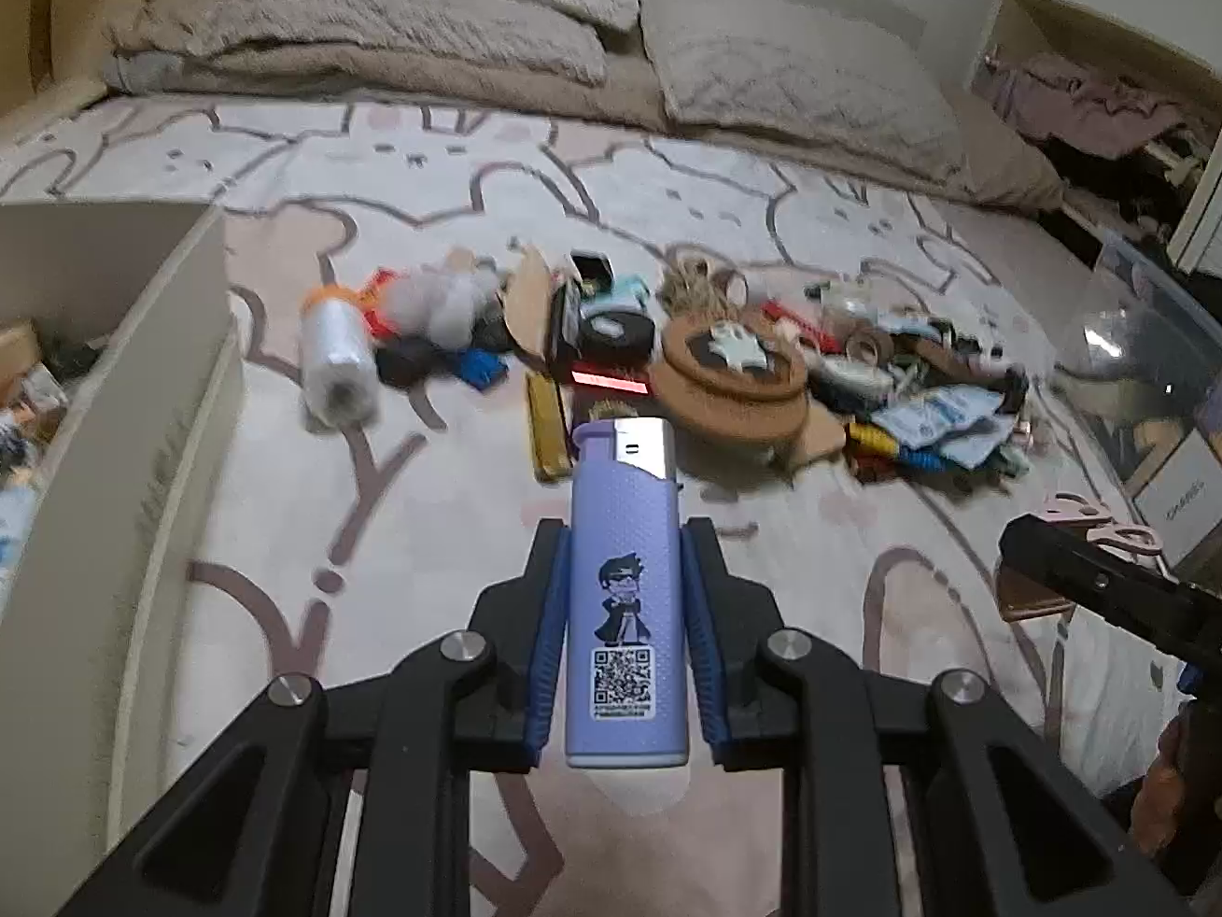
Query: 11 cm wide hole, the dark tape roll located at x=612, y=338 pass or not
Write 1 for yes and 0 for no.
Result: 1
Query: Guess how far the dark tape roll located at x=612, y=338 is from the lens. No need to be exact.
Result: roughly 35 cm
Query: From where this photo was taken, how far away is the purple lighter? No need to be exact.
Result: roughly 9 cm
